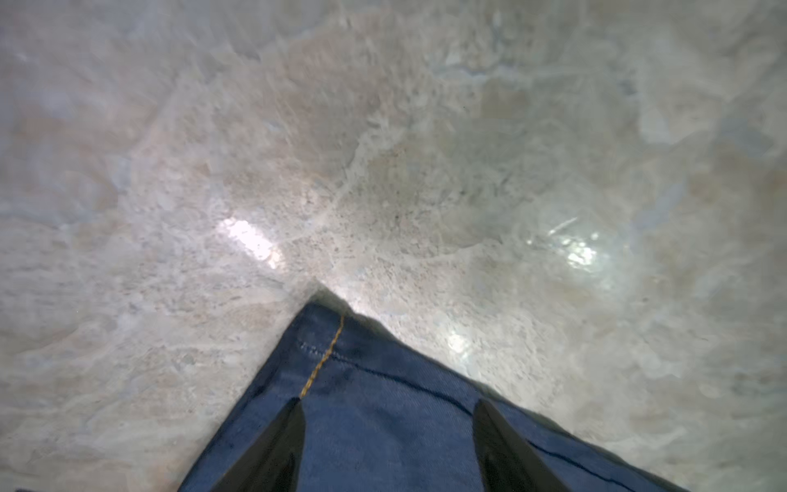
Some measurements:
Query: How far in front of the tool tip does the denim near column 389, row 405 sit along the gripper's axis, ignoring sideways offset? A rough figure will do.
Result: 1 inch.
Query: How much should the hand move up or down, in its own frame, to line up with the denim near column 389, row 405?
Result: It's 3.1 cm down.
